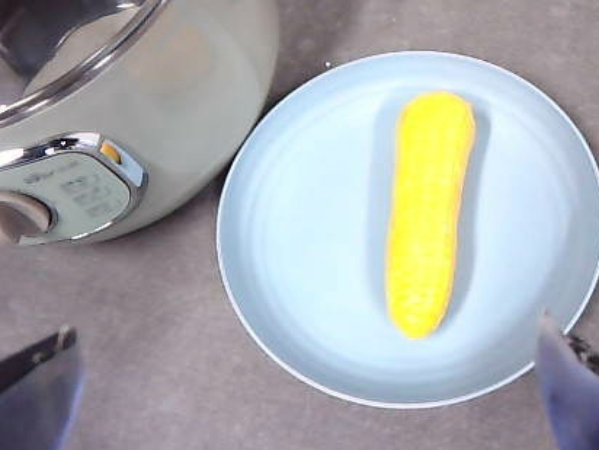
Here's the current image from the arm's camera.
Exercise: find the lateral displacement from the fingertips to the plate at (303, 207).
left: 0.2 inches
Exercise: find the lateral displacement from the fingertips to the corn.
right: 2.3 inches
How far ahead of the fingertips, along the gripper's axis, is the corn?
about 7.4 inches
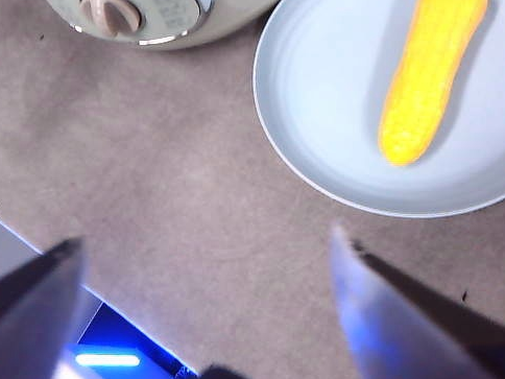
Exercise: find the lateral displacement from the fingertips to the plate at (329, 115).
right: 3.3 inches
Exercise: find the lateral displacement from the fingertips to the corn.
right: 5.3 inches
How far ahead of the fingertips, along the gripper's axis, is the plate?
about 8.0 inches
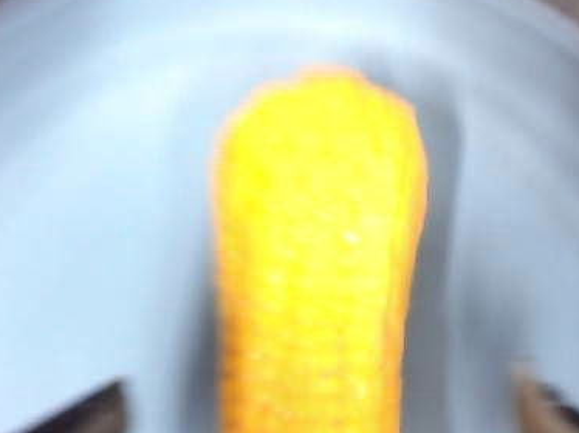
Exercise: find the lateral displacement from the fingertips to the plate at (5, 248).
left: 2.9 inches
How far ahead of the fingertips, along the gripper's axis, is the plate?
about 1.4 inches
